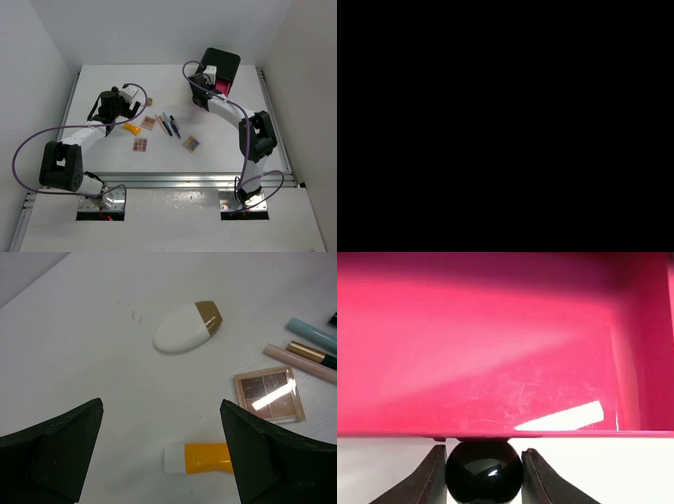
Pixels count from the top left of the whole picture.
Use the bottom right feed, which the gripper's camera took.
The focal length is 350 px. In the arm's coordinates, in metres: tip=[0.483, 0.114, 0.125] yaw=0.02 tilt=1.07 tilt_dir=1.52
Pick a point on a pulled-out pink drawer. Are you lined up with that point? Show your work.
Pulled-out pink drawer: pixel (468, 337)
Spot straight below the gripper: (485, 454)
Offset right in the picture ≈ -0.007 m
Offset up in the picture ≈ 0.054 m
Picture right, in the arm's axes = (cos(yaw), sin(yaw)) = (cos(0.02), sin(0.02)) = (1.000, 0.020)
Picture up, in the arm's axes = (-sin(yaw), cos(yaw)) = (-0.020, 1.000)
Move = offset right * picture right + offset up * picture up = -0.007 * (1.000, 0.020) + 0.054 * (-0.020, 1.000) = (-0.008, 0.054) m
Target = tip + move = (0.483, 0.114) + (-0.008, 0.054) = (0.475, 0.168) m
Length of the move = sqrt((-0.008)^2 + 0.054^2) = 0.055 m
Lined up (within 0.02 m)? 0.055 >= 0.02, so no
